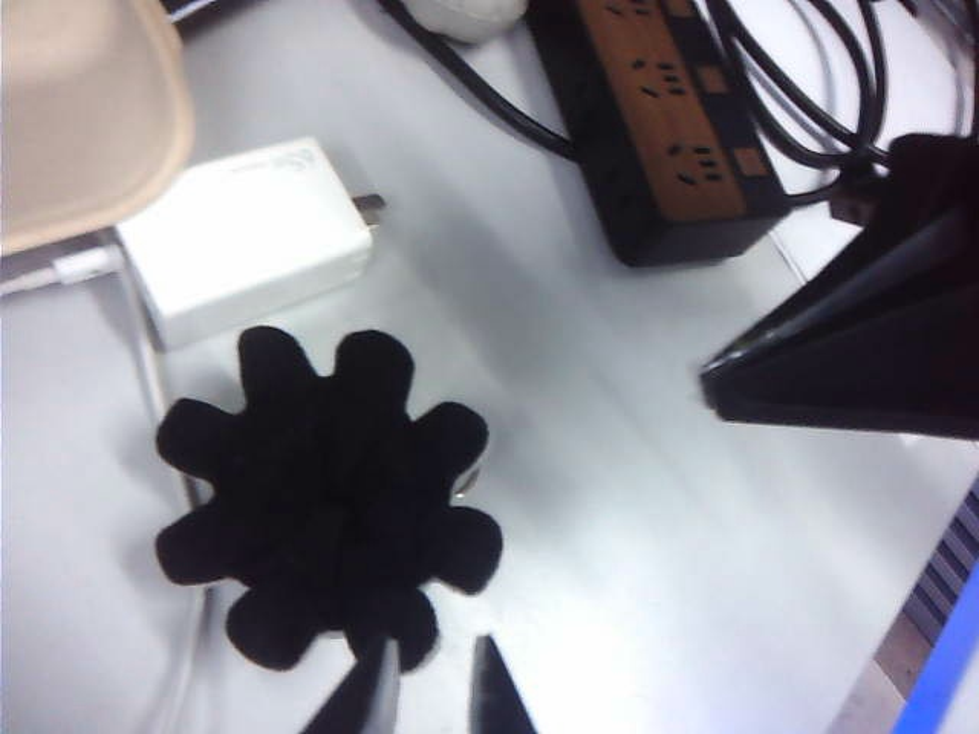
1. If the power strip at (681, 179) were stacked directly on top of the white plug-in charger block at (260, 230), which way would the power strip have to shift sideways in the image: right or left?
left
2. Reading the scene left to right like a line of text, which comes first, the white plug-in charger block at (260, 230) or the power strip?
the white plug-in charger block
